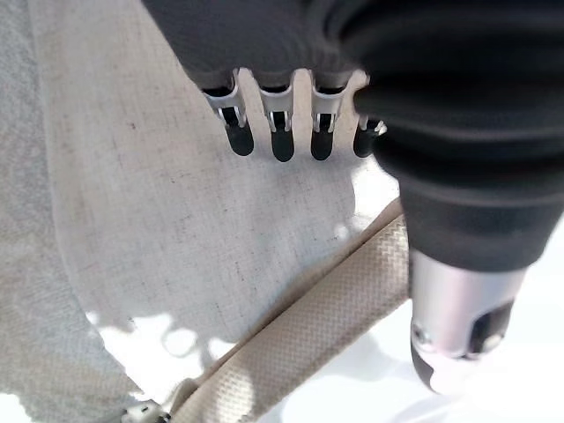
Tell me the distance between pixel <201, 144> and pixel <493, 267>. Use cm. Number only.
16.6
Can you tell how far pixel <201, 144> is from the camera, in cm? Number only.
17.8
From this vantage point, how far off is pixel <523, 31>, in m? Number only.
0.039
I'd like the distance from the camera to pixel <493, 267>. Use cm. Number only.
6.2
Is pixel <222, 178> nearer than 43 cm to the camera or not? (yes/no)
Yes.
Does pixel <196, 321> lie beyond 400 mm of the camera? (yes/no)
No.
